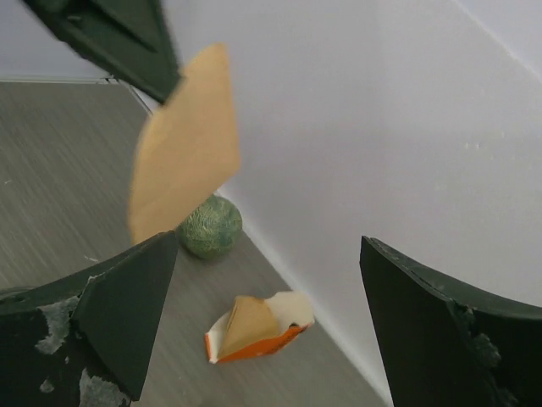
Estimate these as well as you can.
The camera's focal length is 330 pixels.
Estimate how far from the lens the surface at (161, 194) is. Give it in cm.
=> That's 21.5 centimetres.
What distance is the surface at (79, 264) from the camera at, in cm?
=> Roughly 51.3 centimetres.
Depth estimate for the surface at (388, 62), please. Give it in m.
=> That's 0.559 metres.
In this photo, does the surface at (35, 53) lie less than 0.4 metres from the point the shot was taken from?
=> no
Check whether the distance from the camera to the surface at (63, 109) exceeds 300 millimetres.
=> yes
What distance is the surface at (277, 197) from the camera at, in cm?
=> 76.0 centimetres or so.
